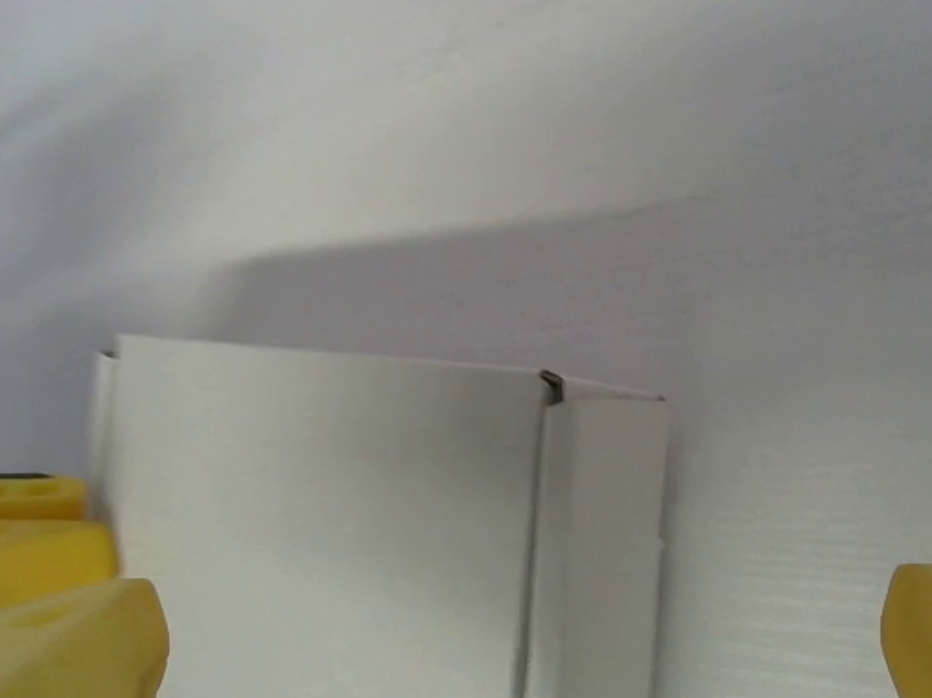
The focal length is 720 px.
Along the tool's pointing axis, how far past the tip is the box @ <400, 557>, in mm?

24 mm

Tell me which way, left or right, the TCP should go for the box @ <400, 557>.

left

